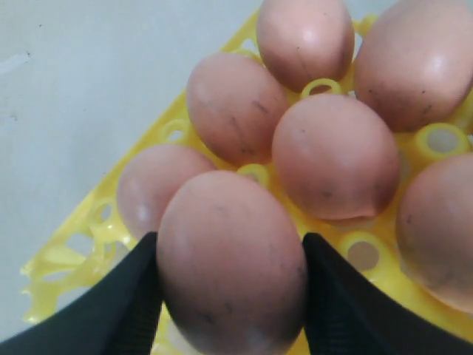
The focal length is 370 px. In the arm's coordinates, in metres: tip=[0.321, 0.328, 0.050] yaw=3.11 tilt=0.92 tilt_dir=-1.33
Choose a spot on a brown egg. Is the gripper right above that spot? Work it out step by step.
Brown egg: at (230, 259)
Where the gripper would land: (235, 267)
Offset right in the picture ≈ 0.009 m
Offset up in the picture ≈ -0.007 m, ignoring height (the point only appears above the landing spot because of the viewpoint)
Picture right, in the arm's axes = (cos(yaw), sin(yaw)) = (cos(3.11), sin(3.11)) = (-1.000, 0.032)
Picture up, in the arm's axes = (-sin(yaw), cos(yaw)) = (-0.032, -1.000)
Move = offset right × picture right + offset up × picture up = 0.009 × (-1.000, 0.032) + (-0.007) × (-0.032, -1.000) = (-0.009, 0.007) m
Target = tip + move = (0.321, 0.328) + (-0.009, 0.007) = (0.312, 0.335) m
Length of the move = √((-0.009)² + 0.007²) = 0.011 m
Lined up (within 0.02 m)? 0.011 < 0.02, so yes
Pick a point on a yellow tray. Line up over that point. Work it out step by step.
Yellow tray: at (82, 255)
Where the gripper would land: (235, 267)
Offset right in the picture ≈ -0.093 m
Offset up in the picture ≈ 0.023 m
Picture right, in the arm's axes = (cos(yaw), sin(yaw)) = (cos(3.11), sin(3.11)) = (-1.000, 0.032)
Picture up, in the arm's axes = (-sin(yaw), cos(yaw)) = (-0.032, -1.000)
Move = offset right × picture right + offset up × picture up = -0.093 × (-1.000, 0.032) + 0.023 × (-0.032, -1.000) = (0.092, -0.026) m
Target = tip + move = (0.321, 0.328) + (0.092, -0.026) = (0.413, 0.302) m
Length of the move = √(0.092² + (-0.026)²) = 0.096 m
Lined up before moving (within 0.02 m)? 0.096 ≥ 0.02, so no
